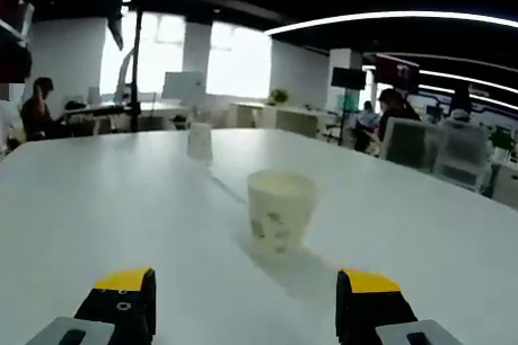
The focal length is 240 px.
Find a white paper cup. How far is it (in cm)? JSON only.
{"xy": [269, 200], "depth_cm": 20.2}
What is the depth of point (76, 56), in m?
3.653
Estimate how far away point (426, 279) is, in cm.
18.5
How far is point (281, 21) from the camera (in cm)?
461.4
